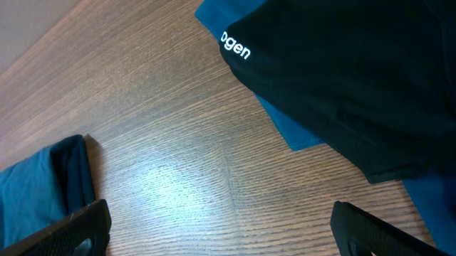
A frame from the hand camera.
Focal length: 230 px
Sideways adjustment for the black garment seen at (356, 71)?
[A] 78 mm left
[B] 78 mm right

[B]

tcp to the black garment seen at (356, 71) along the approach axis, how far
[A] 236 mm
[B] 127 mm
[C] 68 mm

[C]

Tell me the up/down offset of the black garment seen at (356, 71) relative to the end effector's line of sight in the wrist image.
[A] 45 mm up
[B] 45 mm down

[A]

